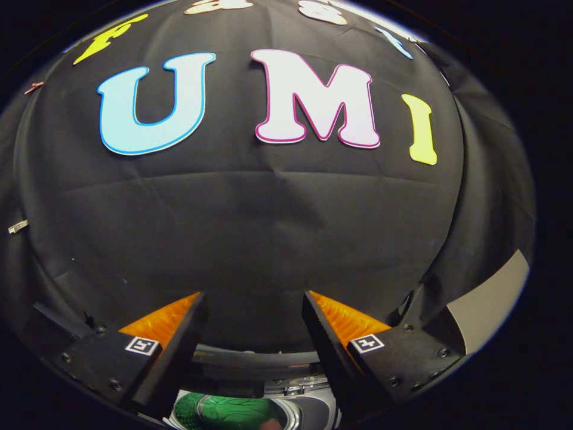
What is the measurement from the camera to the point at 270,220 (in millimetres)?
462

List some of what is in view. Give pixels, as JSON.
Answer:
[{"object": "washing machine", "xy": [287, 388]}]

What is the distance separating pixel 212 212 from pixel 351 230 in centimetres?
37.7

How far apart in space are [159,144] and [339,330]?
1.506 ft

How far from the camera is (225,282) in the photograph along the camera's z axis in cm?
48.9

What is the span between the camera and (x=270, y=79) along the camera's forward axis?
0.341 meters

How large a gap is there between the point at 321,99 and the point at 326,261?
1.637 ft

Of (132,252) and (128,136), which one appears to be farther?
(132,252)

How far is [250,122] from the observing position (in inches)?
14.65

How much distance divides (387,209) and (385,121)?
30.7 cm

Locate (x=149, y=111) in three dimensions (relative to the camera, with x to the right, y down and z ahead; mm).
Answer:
(-285, -270, 291)

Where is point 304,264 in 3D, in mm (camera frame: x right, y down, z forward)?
(53, 157, 534)

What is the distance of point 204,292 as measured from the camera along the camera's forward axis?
48.5 centimetres

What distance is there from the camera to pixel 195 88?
11.99 inches

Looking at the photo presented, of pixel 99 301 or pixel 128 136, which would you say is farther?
pixel 99 301

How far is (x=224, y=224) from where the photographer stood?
436 mm

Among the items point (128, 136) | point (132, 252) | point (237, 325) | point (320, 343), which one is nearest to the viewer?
point (320, 343)

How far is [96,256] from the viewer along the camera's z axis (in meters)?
0.355
